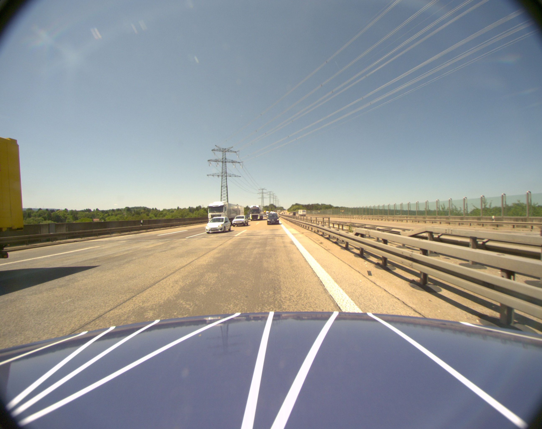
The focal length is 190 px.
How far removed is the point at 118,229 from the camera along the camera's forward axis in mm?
18264

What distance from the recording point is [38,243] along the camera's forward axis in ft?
42.8

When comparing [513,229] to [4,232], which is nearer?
[4,232]

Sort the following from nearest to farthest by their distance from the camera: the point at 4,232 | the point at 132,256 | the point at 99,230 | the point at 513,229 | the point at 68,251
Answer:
the point at 4,232 → the point at 132,256 → the point at 68,251 → the point at 99,230 → the point at 513,229

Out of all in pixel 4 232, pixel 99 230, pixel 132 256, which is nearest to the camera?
pixel 4 232

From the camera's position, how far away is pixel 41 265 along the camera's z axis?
7319 mm

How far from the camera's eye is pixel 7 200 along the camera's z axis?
550cm

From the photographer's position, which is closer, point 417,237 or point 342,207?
point 417,237

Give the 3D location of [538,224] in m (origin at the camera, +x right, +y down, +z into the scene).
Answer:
(23.33, 0.64, 16.64)

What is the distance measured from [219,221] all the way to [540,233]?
2706 centimetres

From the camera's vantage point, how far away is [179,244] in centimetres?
1136

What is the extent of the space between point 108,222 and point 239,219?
13877mm

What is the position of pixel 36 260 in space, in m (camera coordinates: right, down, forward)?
(-10.39, 1.94, 8.40)

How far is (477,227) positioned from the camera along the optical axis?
21.2 meters

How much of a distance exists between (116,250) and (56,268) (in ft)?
11.5

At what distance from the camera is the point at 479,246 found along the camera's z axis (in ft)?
16.8

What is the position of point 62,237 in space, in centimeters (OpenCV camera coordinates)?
(-1486, 146, 1350)

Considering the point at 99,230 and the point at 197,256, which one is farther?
the point at 99,230

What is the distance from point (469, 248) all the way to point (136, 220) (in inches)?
1081

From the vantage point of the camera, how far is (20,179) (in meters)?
5.83

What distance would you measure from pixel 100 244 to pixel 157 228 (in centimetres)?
1428

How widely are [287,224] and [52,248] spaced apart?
2179 centimetres

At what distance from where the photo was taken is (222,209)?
99.8 feet
